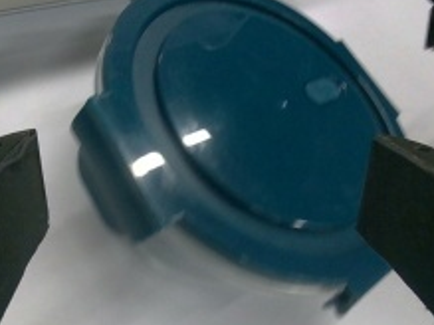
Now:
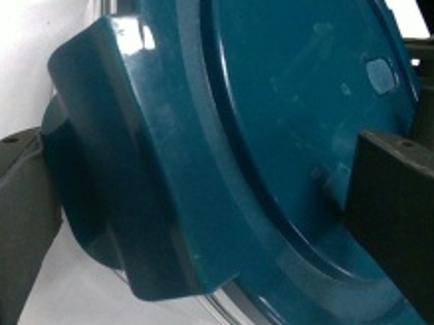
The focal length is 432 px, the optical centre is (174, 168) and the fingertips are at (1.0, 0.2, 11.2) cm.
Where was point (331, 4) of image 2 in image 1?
[265, 52]
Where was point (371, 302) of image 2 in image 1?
[328, 245]
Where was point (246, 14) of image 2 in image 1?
[187, 80]
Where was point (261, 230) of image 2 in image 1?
[216, 202]
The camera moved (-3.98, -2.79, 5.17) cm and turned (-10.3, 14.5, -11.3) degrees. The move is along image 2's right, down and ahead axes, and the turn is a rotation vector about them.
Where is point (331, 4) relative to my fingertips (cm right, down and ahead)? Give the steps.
Same point in image 1: (265, 52)
Lens distortion: small
Corrected for the turn = (265, 52) rotated by (10.3, -14.5, 11.3) degrees = (186, -21)
Disparity in x = 186 − 331 = -145 px
Pixels from centre = 186 − 174 = 12 px
Depth = (focal length × move right − pixels from centre × move ahead) / disparity = (432 × (-3.98) − 12 × 5.17) / (-145) = (-1719.36 − 62.04) / (-145) = -1781.4 / (-145) = 12.3 cm
Right of the camera = (x − centre x) × depth / focal length = (331 − 174) × 12.3 / 432 = 4.5 cm
Down from the camera = (y − centre y) × depth / focal length = (4 − 168) × 12.3 / 432 = -4.7 cm
From the fingertips = (right, down, depth) − fingertips = (4.5, -4.7, 12.3) − (1.0, 0.2, 11.2) = (3.5, -4.9, 1.1) cm
Between the fingers? no
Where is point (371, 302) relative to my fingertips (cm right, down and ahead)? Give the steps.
Same point in image 1: (328, 245)
Lens distortion: small
Corrected for the turn = (328, 245) rotated by (10.3, -14.5, 11.3) degrees = (202, 181)
Disparity in x = 202 − 371 = -169 px
Pixels from centre = 202 − 174 = 28 px
Depth = (focal length × move right − pixels from centre × move ahead) / disparity = (432 × (-3.98) − 28 × 5.17) / (-169) = (-1719.36 − 144.76) / (-169) = -1864.12 / (-169) = 11.0 cm
Right of the camera = (x − centre x) × depth / focal length = (371 − 174) × 11.0 / 432 = 5.0 cm
Down from the camera = (y − centre y) × depth / focal length = (302 − 168) × 11.0 / 432 = 3.4 cm
From the fingertips = (right, down, depth) − fingertips = (5.0, 3.4, 11.0) − (1.0, 0.2, 11.2) = (4.0, 3.2, -0.2) cm
Between the fingers? no
